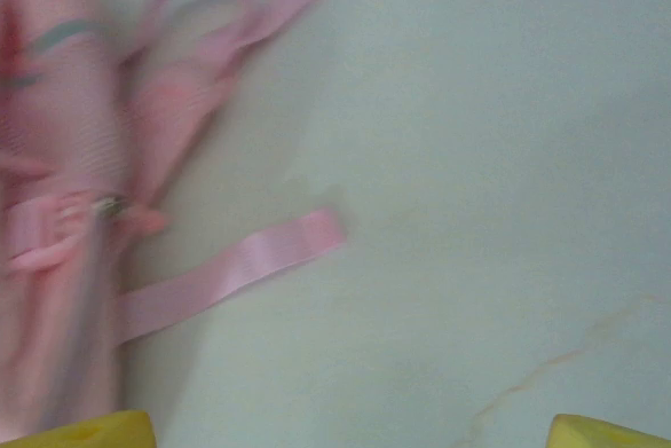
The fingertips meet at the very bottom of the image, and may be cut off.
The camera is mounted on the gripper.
Q: Which side of the fingers is the bag at 49,229 on, and how far over?
A: 136 millimetres left.
Q: Need depth of the bag at 49,229 from the camera.
A: 202 millimetres.
